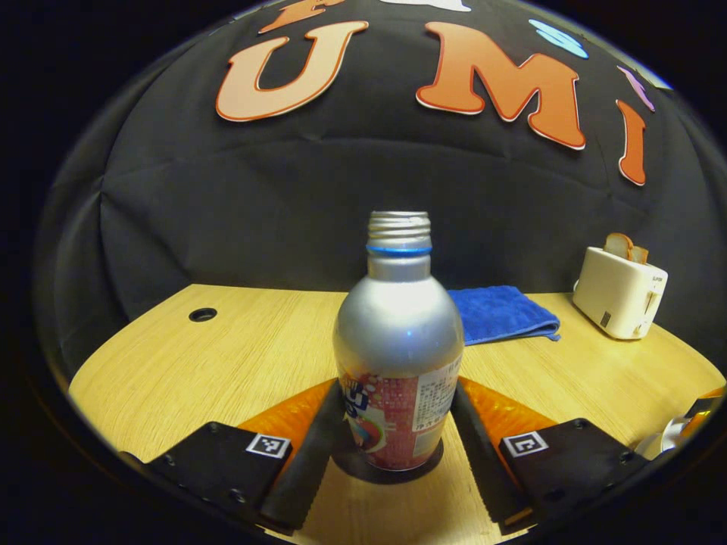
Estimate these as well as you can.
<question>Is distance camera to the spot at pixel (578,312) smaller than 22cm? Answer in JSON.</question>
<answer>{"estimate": false}</answer>
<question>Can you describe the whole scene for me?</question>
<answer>A gripper with black and orange fingers is positioned around an open silver bottle with a pink label on a light wooden table. Behind it are a folded blue cloth and a white toaster with bread in it. A black fabric backdrop decorated with large colourful letters hangs at the back.</answer>
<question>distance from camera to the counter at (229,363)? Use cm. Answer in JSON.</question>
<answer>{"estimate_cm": 22.6}</answer>
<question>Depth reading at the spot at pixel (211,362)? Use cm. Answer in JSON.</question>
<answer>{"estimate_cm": 22.1}</answer>
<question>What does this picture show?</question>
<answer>A robot gripper is closed around a silver metal bottle on a wooden table, with a blue cloth and a white toaster behind it.</answer>
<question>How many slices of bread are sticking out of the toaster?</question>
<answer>Two slices.</answer>
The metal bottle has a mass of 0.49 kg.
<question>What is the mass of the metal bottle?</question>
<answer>The metal bottle has a mass of 0.49 kg.</answer>
